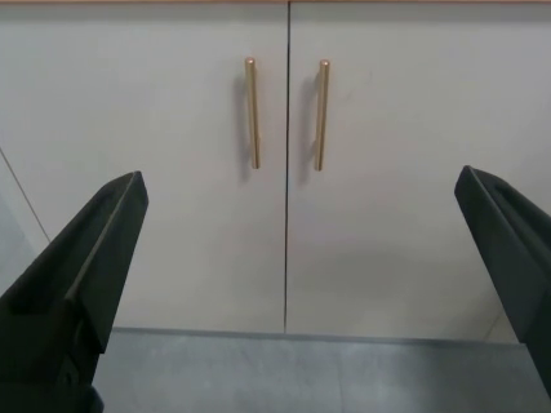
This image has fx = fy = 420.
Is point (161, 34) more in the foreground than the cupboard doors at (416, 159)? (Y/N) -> Y
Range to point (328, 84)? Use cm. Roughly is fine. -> approx. 46 cm
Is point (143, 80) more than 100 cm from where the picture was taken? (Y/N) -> N
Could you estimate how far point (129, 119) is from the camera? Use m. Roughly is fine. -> approx. 0.51 m
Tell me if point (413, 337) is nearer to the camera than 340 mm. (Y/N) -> N
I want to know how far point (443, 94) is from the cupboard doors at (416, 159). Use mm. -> approx. 92 mm
